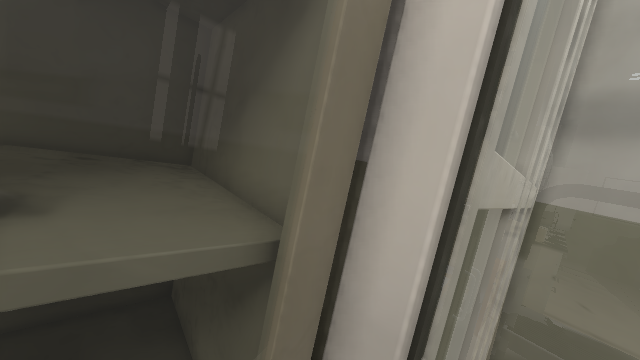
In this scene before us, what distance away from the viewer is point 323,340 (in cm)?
23.8

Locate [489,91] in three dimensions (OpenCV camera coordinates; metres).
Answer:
(0.123, -0.064, 0.165)

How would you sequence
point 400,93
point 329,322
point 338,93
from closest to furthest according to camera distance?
point 338,93 → point 400,93 → point 329,322

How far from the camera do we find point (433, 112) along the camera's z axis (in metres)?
0.17

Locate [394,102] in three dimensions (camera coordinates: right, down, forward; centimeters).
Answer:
(6.3, -6.6, 19.3)

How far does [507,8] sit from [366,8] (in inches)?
3.83

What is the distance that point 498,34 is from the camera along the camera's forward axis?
0.16 m

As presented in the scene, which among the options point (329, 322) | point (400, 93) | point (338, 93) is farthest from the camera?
point (329, 322)

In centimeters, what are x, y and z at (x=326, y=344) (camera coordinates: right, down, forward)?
(0.6, 16.3, 22.6)

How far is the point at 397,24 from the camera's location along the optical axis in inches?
8.09

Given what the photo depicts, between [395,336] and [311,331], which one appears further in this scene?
[311,331]

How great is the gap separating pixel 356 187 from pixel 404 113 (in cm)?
7.9

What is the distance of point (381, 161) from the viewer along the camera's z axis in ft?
0.65

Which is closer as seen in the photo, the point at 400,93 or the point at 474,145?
the point at 474,145

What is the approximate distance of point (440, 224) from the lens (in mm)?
172

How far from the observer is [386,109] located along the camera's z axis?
19.8 centimetres

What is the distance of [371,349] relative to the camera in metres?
0.19

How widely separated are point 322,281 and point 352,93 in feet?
0.51

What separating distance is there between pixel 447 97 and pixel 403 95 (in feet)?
0.12

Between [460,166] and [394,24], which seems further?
[394,24]

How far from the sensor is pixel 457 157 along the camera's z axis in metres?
0.17

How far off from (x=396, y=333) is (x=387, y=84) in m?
0.20

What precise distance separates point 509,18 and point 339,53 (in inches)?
4.84
